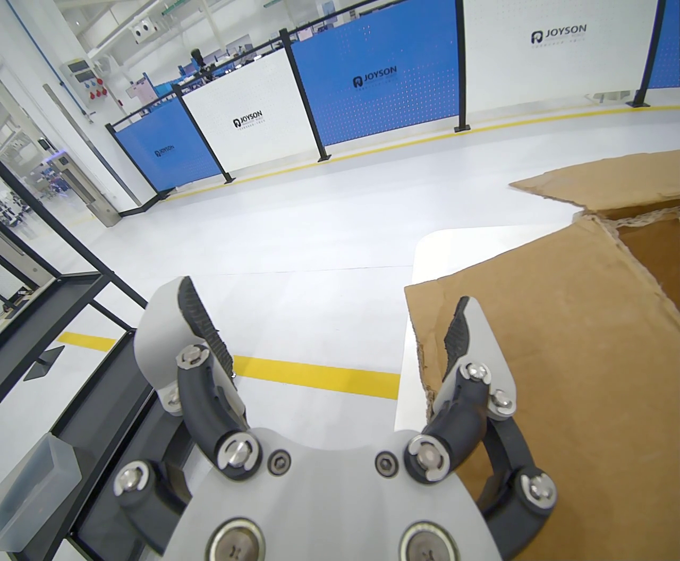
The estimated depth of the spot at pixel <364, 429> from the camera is 0.866 m.
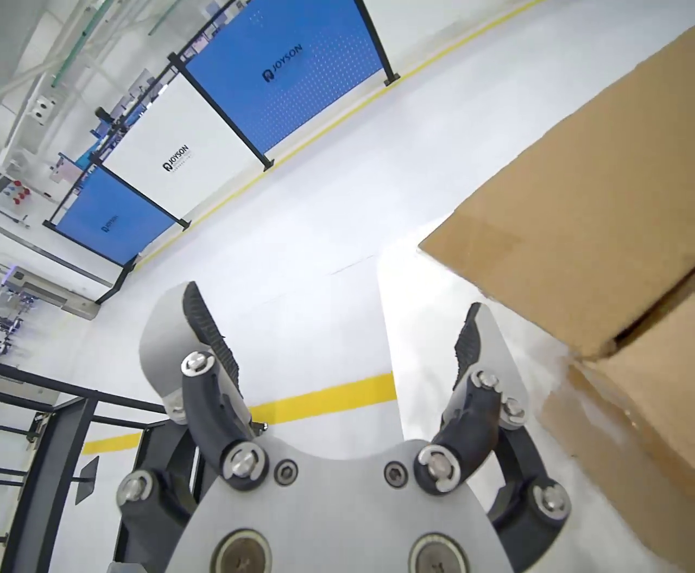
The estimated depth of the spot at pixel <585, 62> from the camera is 1.192 m.
